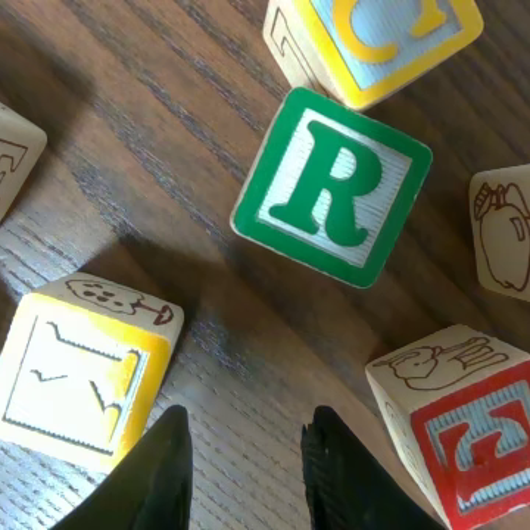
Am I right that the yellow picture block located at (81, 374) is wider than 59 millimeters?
no
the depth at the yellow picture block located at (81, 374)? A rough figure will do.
9 centimeters
